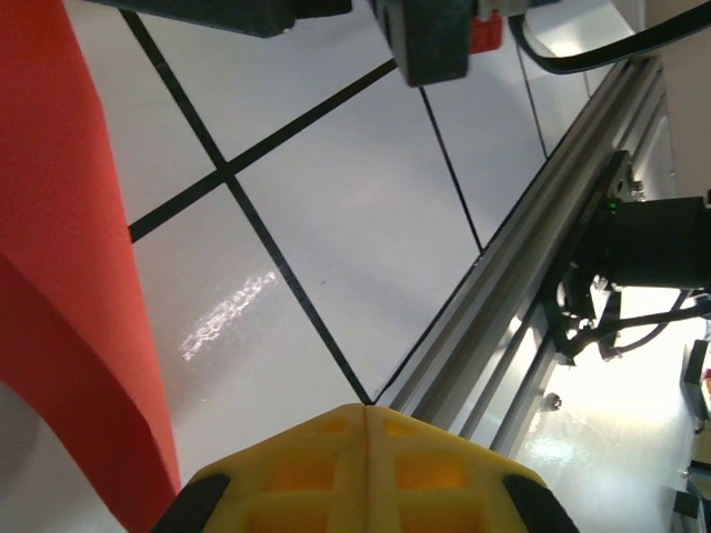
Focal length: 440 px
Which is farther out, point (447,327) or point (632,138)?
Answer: point (632,138)
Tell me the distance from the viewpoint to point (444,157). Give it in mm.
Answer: 198 mm
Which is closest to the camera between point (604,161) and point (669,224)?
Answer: point (669,224)
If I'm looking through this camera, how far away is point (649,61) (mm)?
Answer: 474 mm
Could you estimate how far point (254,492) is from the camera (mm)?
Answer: 61 mm
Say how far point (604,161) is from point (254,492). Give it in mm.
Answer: 388 mm
